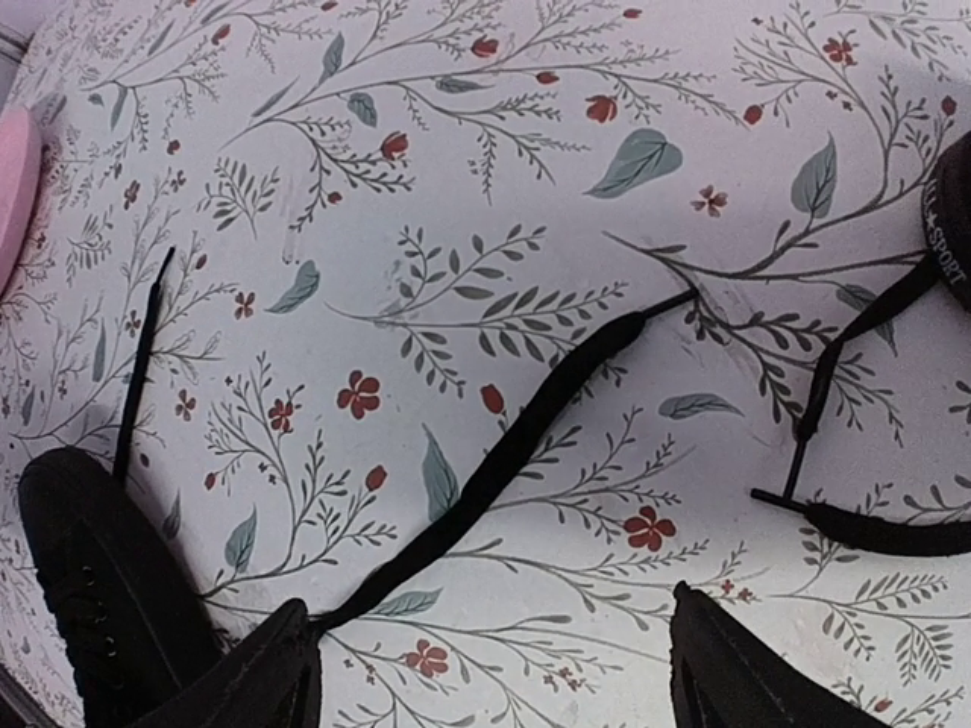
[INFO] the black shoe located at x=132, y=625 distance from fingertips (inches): 6.8
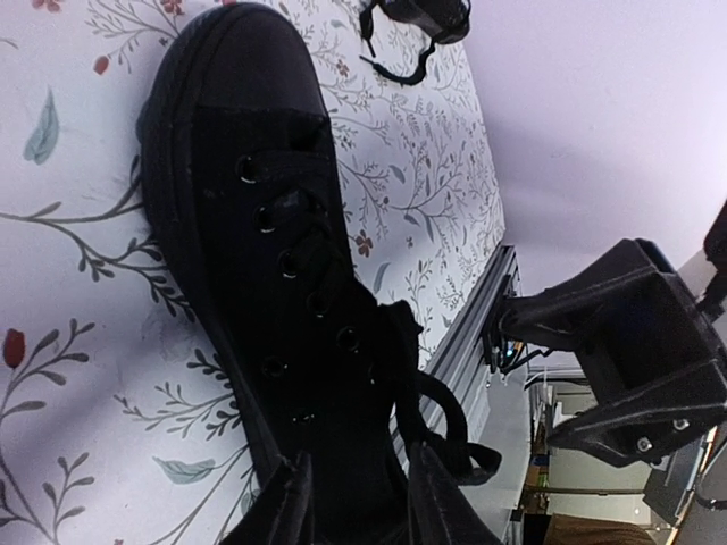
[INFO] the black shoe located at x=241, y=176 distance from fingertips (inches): 3.5
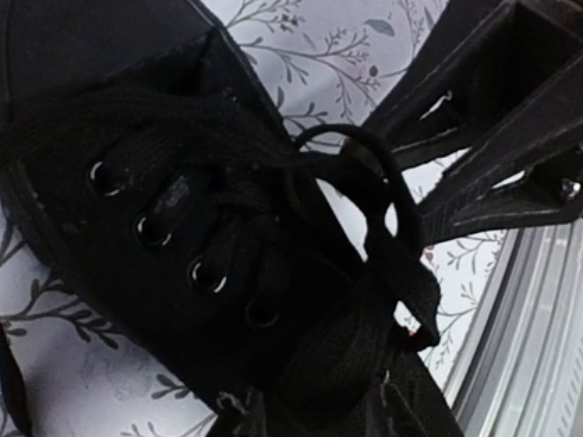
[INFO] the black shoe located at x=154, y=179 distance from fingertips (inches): 2.4
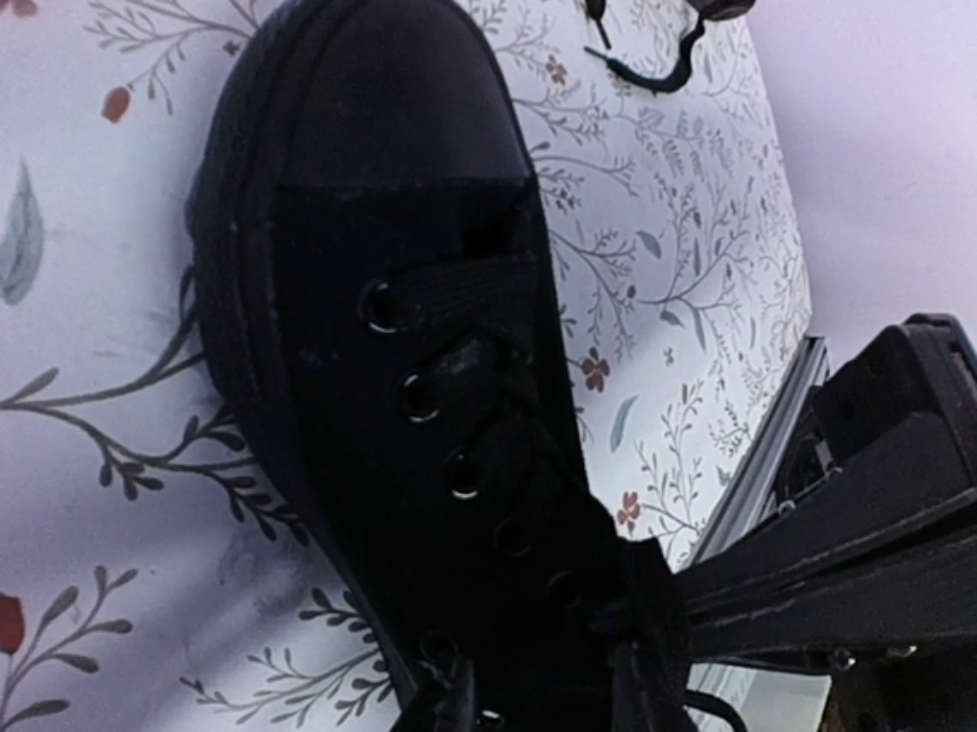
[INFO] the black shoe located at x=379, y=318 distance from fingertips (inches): 2.6
